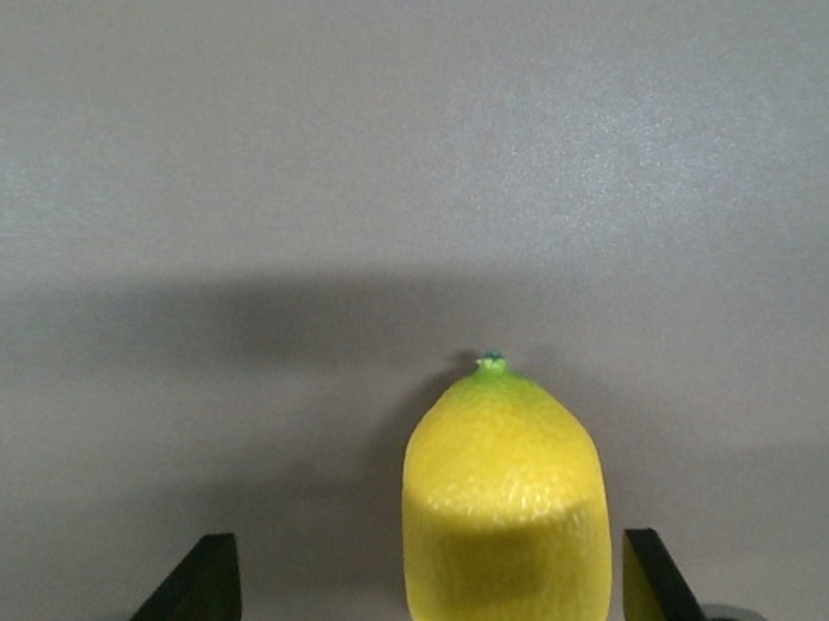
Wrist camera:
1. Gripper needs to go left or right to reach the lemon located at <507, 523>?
right
